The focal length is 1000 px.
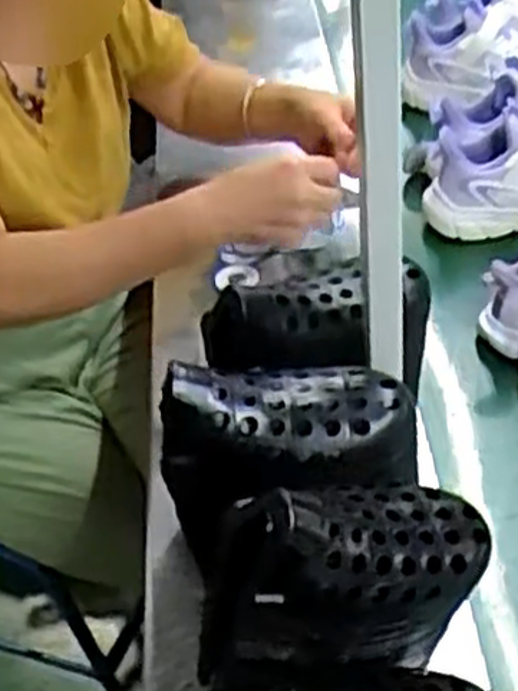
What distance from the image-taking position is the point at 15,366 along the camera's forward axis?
42.71 inches

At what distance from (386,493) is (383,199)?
7.42 inches

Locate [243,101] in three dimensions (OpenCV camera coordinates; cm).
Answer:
(-1.6, -25.0, 103.8)

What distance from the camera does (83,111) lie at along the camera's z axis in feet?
3.473

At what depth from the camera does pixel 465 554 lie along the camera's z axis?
1.690 ft

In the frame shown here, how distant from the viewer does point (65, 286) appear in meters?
0.888

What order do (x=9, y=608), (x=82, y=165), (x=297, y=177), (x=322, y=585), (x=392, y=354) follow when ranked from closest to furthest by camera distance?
(x=322, y=585)
(x=392, y=354)
(x=297, y=177)
(x=82, y=165)
(x=9, y=608)

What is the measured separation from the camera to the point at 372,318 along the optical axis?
2.207 ft

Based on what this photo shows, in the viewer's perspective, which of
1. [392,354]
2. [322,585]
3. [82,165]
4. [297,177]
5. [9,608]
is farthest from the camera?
[9,608]

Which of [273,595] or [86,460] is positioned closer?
[273,595]

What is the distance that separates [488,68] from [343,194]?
44.1 centimetres

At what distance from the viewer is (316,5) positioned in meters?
1.715

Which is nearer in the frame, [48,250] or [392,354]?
[392,354]

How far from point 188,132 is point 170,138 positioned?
3.1cm

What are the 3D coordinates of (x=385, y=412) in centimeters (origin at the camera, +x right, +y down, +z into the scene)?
(7.3, 3.8, 57.1)

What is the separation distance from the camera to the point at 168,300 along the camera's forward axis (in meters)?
1.083

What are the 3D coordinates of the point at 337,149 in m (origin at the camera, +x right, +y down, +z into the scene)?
(0.072, -0.178, 0.920)

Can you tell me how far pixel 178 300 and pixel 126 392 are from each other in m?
0.114

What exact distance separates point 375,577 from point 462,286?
610 millimetres

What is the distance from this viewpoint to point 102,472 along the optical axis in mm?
1084

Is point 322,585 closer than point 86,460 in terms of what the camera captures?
Yes

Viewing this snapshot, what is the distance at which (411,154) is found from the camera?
1159 millimetres

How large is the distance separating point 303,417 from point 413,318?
0.179 metres
